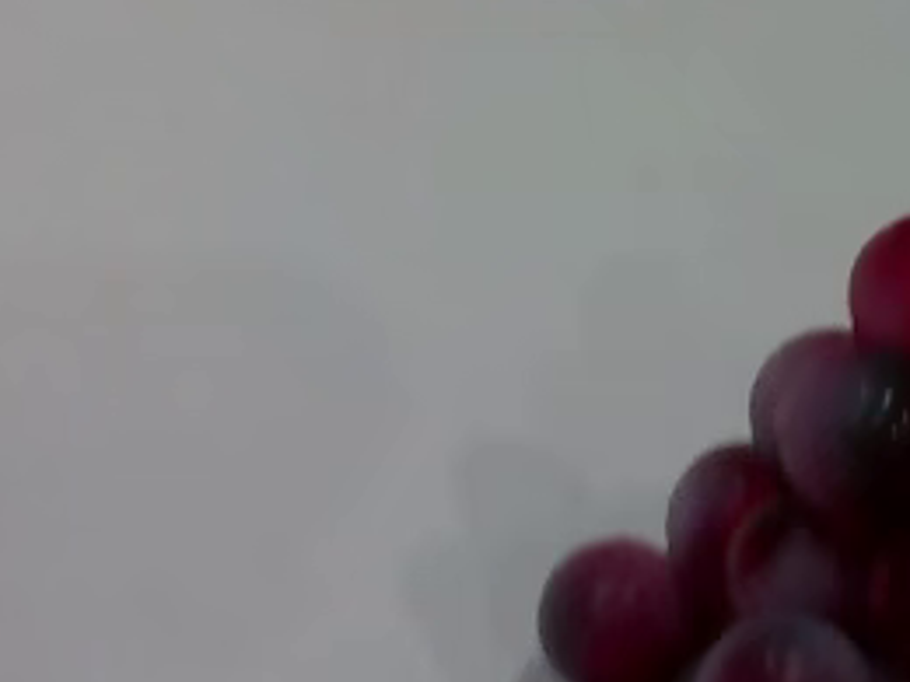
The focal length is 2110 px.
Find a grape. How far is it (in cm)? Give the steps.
Position in the image: (610, 624)
Edges: (540, 641), (675, 605)
Apparent size = √((675 − 540)² + (641 − 605)²) = 140 px
Physical size ≈ 1.6 cm
Distance = focal length × physical size ÷ apparent size = 2110 × 1.6 ÷ 140 = 24.1 cm
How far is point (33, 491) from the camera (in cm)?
26.2
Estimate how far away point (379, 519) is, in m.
0.27
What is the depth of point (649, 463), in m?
0.29
